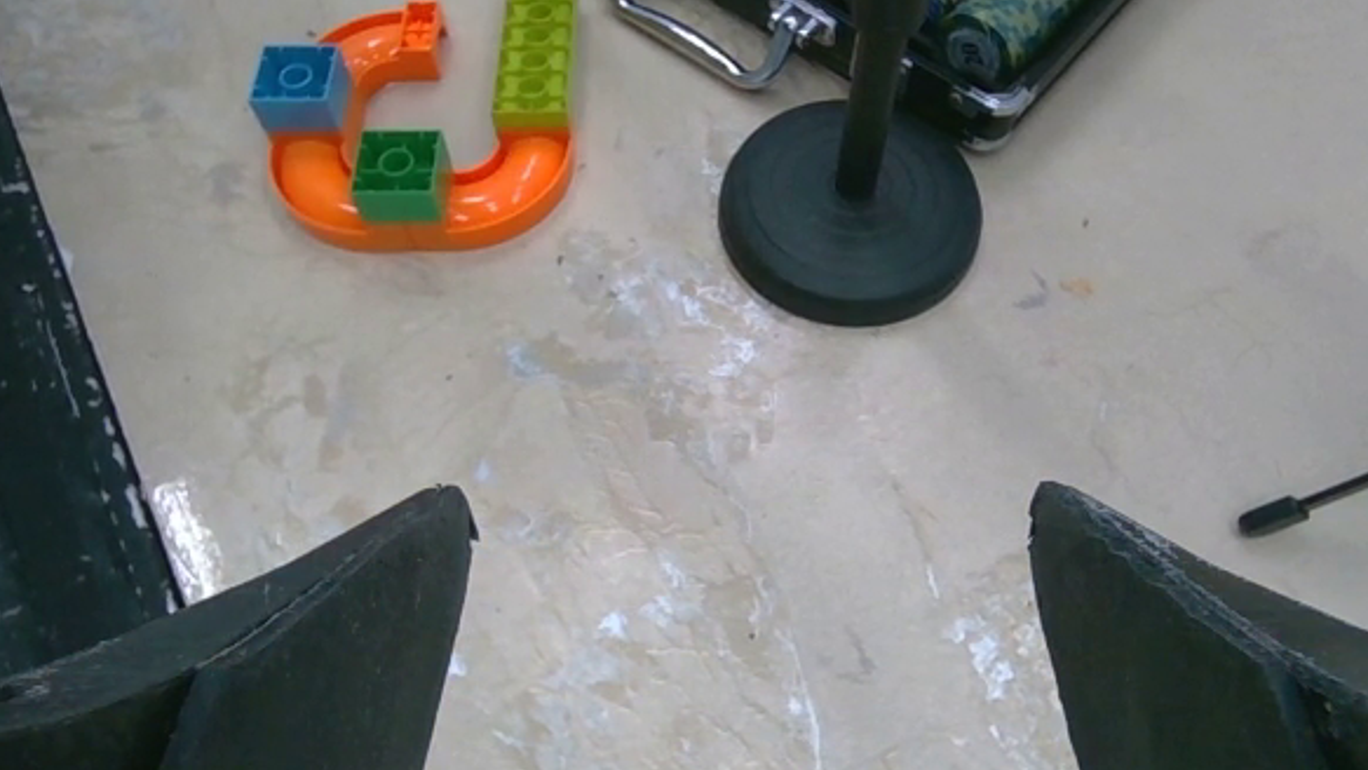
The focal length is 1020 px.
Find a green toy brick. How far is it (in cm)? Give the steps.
Pixel: (402, 177)
Edges: (353, 177), (449, 177)
Size in pixels = 449 - 353 = 96 px
Real size ≈ 3.8 cm
Distance = focal length × real size / size in pixels = 1020 × 3.8 / 96 = 40.4 cm
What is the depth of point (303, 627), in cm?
9.6
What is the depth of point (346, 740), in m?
0.105
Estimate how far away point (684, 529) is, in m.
0.366
